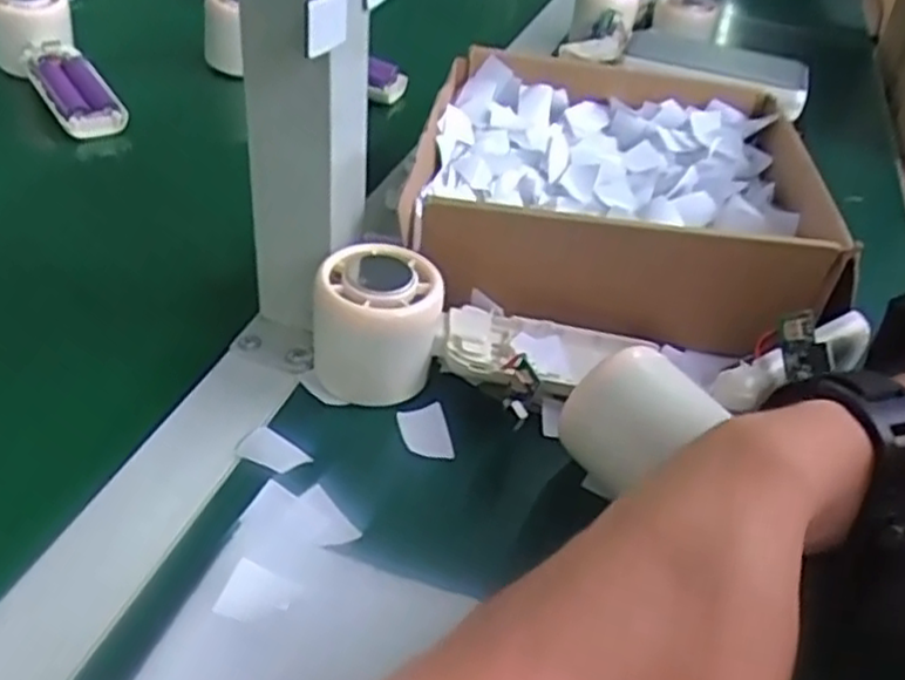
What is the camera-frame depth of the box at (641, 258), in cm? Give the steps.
Edges: (406, 180), (859, 261)
Physical size across the view ≈ 26.8 cm
Apparent size = sqrt((859 - 406)^2 + (261 - 180)^2) = 460 px
Focal length ≈ 830 px
Depth = focal length * physical size / apparent size = 830 * 26.8 / 460 = 48.4 cm
